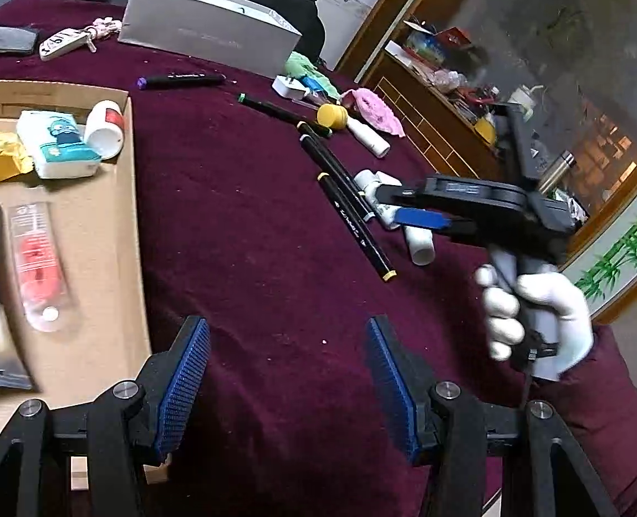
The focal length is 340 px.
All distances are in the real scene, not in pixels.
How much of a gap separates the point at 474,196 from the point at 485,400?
0.733 ft

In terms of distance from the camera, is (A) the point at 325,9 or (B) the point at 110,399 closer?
(B) the point at 110,399

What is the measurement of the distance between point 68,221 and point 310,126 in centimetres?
36.6

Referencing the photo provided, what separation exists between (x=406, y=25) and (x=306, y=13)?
1.644 feet

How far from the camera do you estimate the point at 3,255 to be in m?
0.139

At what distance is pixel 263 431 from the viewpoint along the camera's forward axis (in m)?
0.182

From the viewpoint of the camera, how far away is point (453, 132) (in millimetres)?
1109

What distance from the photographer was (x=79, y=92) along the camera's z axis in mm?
217

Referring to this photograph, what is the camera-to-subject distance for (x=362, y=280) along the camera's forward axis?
32.1 centimetres

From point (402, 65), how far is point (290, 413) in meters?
1.477

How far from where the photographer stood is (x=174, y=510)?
0.125m

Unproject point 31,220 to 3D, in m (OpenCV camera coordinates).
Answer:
(-0.179, -0.021, 0.157)

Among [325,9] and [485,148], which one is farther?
[325,9]

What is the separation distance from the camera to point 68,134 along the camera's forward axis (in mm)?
195

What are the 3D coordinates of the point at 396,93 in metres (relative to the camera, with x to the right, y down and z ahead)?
(0.354, -0.705, 1.331)

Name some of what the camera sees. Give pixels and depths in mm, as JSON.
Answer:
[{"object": "cardboard tray", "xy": [127, 218], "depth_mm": 186}, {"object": "maroon tablecloth", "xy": [238, 196], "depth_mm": 300}]

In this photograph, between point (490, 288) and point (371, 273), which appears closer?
point (490, 288)

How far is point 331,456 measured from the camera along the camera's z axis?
0.193 meters
